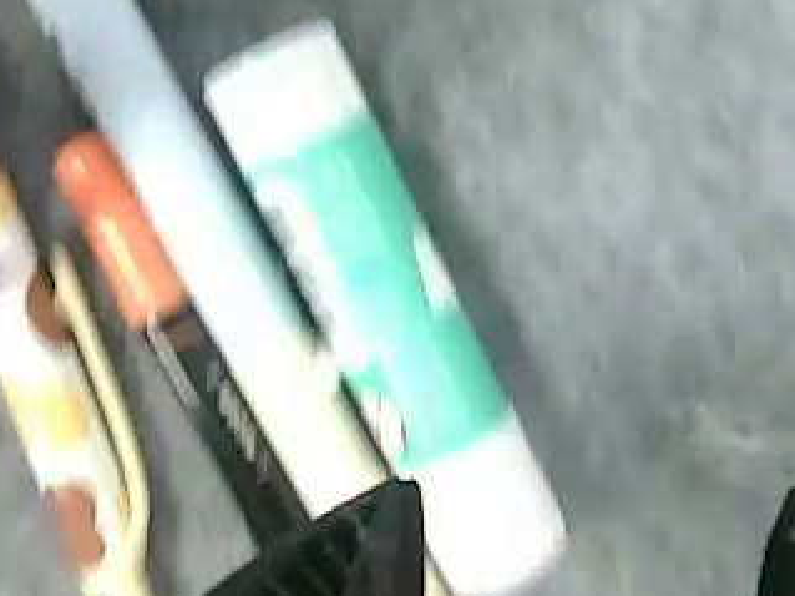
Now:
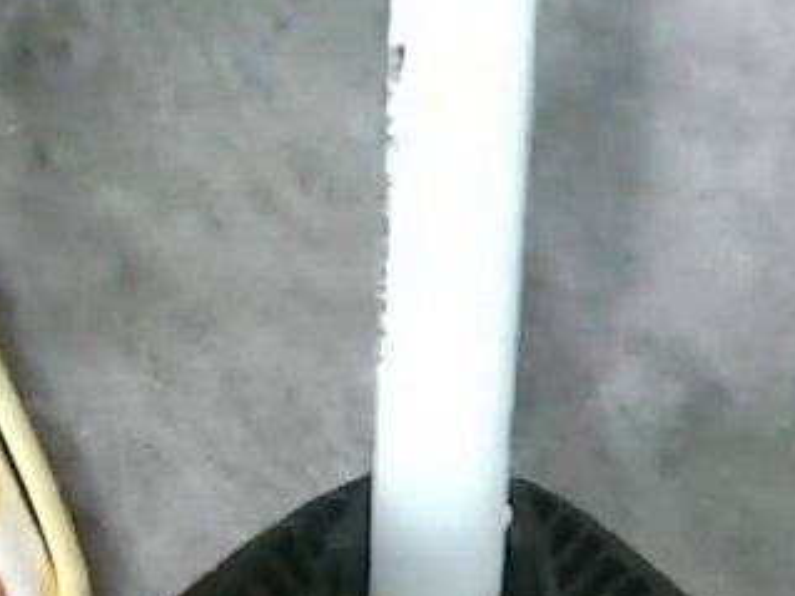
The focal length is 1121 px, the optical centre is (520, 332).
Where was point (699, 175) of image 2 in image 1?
[563, 328]
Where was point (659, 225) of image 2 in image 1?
[528, 355]
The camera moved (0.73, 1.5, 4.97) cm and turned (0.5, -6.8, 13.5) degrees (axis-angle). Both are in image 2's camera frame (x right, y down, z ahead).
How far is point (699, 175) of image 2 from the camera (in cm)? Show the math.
Same point in image 1: (563, 328)
Lens distortion: small
Corrected for the turn = (563, 328) rotated by (-0.5, 6.8, -13.5) degrees = (695, 312)
Disparity in y = 312 − 175 = 137 px
Pixels from centre = 312 − 332 = -20 px
Depth = (focal length × move down − pixels from centre × move ahead) ÷ disparity = (1121 × 1.5 − (-20) × 4.97) ÷ 137 = (1681.5 − (-99.4)) ÷ 137 = 1780.9 ÷ 137 = 13.0 cm
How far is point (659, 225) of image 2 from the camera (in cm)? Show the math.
Same point in image 1: (528, 355)
Lens distortion: small
Corrected for the turn = (528, 355) rotated by (-0.5, 6.8, -13.5) degrees = (667, 347)
Disparity in y = 347 − 225 = 122 px
Pixels from centre = 347 − 332 = 15 px
Depth = (focal length × move down − pixels from centre × move ahead) ÷ disparity = (1121 × 1.5 − 15 × 4.97) ÷ 122 = (1681.5 − 74.55) ÷ 122 = 1606.95 ÷ 122 = 13.2 cm
